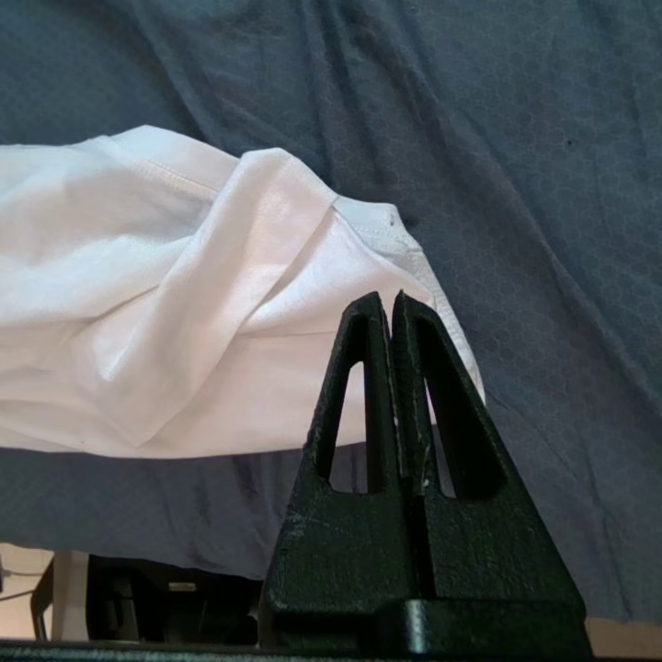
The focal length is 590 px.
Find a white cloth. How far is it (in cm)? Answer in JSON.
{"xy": [78, 297], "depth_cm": 31.1}
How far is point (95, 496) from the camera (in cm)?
38.1
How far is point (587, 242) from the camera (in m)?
0.266
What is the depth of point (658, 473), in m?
0.270
